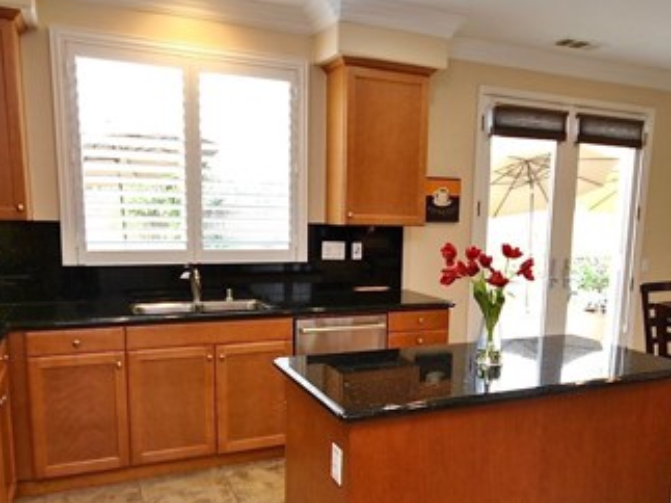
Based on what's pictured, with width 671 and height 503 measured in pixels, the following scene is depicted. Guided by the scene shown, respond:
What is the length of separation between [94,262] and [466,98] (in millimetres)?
2742

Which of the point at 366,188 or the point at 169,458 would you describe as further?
the point at 366,188

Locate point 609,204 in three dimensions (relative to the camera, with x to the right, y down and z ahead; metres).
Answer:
(2.34, -0.38, 5.02)

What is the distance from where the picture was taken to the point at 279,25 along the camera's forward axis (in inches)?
150

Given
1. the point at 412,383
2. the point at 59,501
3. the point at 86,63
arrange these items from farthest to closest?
the point at 86,63
the point at 59,501
the point at 412,383

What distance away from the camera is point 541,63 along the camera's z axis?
4527 mm

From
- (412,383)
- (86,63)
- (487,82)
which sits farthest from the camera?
(487,82)

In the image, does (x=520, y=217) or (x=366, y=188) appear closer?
(x=366, y=188)

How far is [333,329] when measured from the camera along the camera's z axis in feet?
11.4

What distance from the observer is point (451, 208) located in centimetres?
429

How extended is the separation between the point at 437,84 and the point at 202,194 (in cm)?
181

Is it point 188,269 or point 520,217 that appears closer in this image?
point 188,269

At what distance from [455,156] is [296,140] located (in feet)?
3.96

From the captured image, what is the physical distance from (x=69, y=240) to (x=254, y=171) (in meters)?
1.16

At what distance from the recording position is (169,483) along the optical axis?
3.14 meters

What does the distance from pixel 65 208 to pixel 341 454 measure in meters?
2.42

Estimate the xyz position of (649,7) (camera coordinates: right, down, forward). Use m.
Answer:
(1.82, -1.40, 3.53)

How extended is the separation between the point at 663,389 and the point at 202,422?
2296mm

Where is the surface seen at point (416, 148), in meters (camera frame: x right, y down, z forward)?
(0.54, -0.65, 3.93)

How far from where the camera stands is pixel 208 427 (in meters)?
3.24

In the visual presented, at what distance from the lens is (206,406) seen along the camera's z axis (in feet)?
10.6

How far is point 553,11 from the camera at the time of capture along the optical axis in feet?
12.0

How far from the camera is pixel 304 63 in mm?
3892
